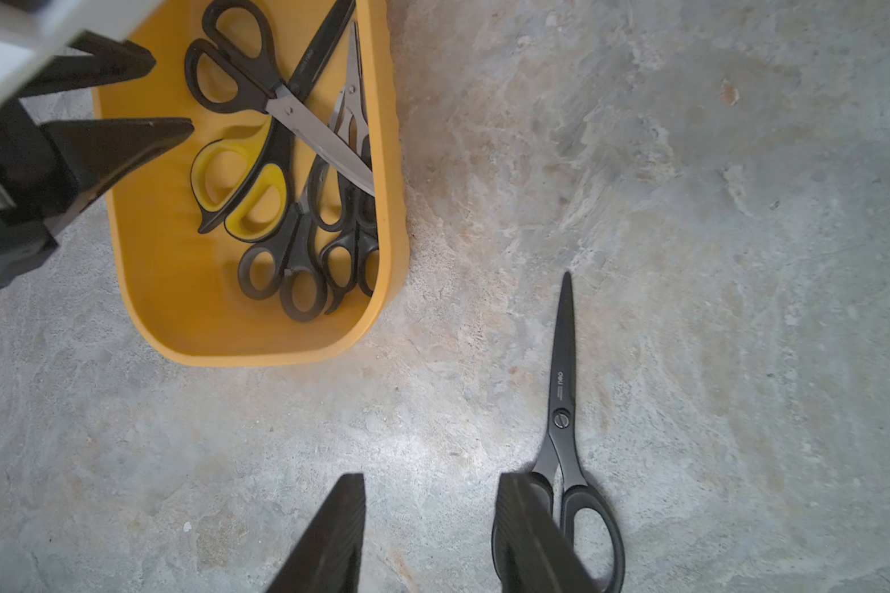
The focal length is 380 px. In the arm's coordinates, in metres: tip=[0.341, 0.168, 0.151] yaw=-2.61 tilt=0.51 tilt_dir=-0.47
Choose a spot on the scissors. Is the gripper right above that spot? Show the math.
Scissors: pixel (581, 496)
Where the gripper would land: (499, 352)
Error right in the image ≈ 0.046 m
Error up in the image ≈ -0.070 m
Image right, in the arm's axes = (cos(yaw), sin(yaw)) = (cos(-2.61), sin(-2.61)) = (-0.862, -0.507)
Image up, in the arm's axes = (-sin(yaw), cos(yaw)) = (0.507, -0.862)
Move = error right × image right + error up × image up = 0.046 × (-0.862, -0.507) + (-0.070) × (0.507, -0.862) = (-0.075, 0.037) m
Goal = tip + move = (0.341, 0.168) + (-0.075, 0.037) = (0.266, 0.205) m
Length of the move = √((-0.075)² + 0.037²) = 0.084 m
Lined up (within 0.02 m)? 0.084 ≥ 0.02, so no
